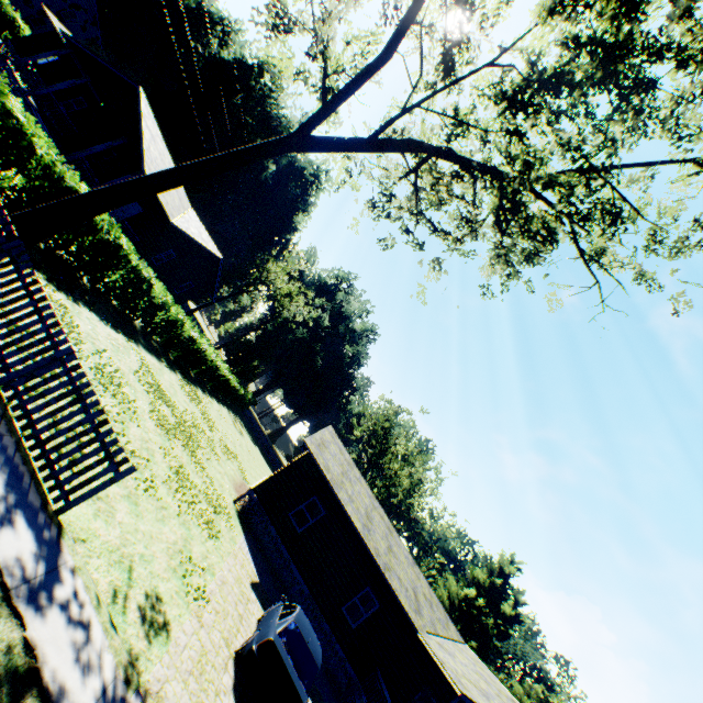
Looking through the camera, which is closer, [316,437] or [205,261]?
[316,437]

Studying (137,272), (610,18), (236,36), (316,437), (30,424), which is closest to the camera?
(30,424)

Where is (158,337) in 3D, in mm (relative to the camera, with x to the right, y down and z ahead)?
(-11929, -850, 21750)

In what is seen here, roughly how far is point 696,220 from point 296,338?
54323 millimetres

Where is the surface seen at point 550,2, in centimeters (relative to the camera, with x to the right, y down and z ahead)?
(423, -739, 745)

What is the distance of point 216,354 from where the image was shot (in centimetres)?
2859

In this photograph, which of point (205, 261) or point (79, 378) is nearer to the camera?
point (79, 378)

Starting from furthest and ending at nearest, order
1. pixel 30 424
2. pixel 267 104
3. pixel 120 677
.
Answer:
1. pixel 267 104
2. pixel 30 424
3. pixel 120 677

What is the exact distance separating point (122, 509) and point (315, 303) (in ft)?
227

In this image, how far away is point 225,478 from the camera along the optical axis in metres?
18.9

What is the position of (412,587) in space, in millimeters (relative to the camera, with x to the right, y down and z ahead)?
(3287, 12705, 18953)

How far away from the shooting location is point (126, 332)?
53.6 feet

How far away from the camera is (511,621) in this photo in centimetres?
5628

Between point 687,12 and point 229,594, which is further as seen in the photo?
point 229,594

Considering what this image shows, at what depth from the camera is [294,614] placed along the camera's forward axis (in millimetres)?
9758

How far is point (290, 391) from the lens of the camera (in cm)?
6956

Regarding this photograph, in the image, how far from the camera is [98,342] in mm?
12047

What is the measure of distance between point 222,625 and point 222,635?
0.32 meters

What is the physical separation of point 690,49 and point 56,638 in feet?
58.2

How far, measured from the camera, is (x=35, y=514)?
17.1 ft

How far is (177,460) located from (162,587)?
6.09 metres

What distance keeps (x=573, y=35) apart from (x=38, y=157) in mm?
15019

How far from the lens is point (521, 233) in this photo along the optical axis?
52.1 ft
